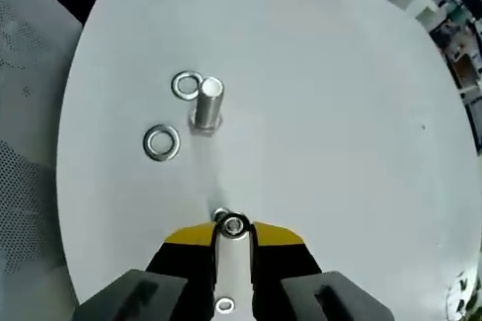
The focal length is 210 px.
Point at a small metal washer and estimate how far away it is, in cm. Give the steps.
Pixel: (162, 127)
Edge pixels: (143, 143), (180, 143)
Apparent span = 180 − 143 = 37 px
Physical span ≈ 3.6 cm
Depth = focal length × physical span / apparent span = 210 × 3.6 / 37 = 20.4 cm
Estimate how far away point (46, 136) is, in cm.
18.4
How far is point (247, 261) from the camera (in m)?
0.172
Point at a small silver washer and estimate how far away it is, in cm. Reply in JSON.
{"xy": [225, 304], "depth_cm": 15.3}
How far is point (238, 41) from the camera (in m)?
0.254
